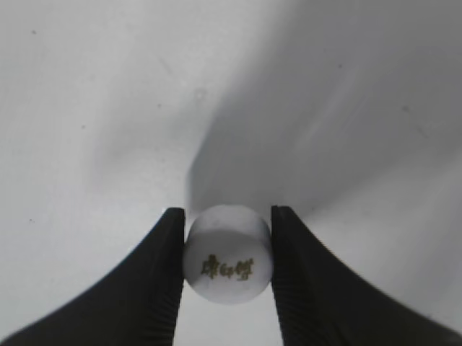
[INFO] viewer distance to the cap: 104 millimetres.
[INFO] object width the cap: 26 millimetres.
